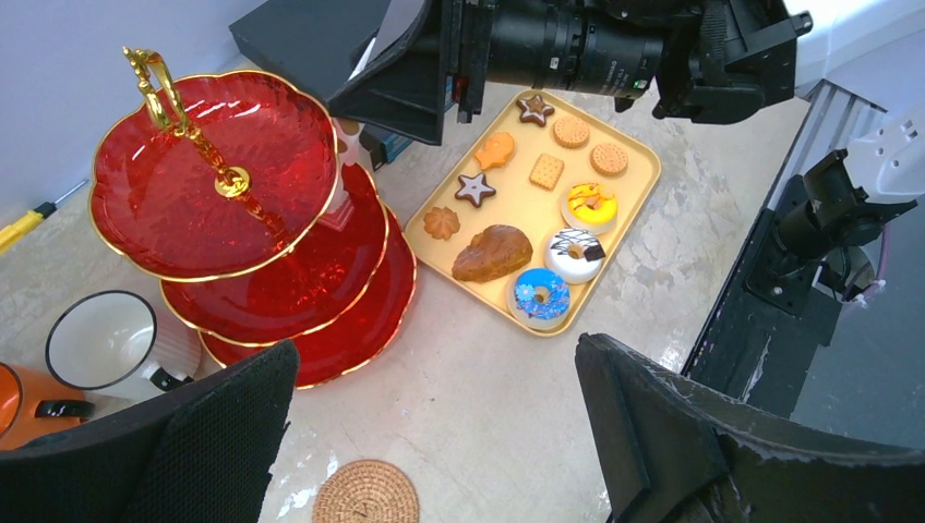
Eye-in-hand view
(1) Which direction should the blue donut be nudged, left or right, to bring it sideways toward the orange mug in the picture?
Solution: left
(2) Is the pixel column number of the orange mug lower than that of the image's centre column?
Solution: yes
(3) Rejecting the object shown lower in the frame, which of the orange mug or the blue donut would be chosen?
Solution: the blue donut
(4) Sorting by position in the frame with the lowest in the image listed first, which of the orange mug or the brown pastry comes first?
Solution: the orange mug
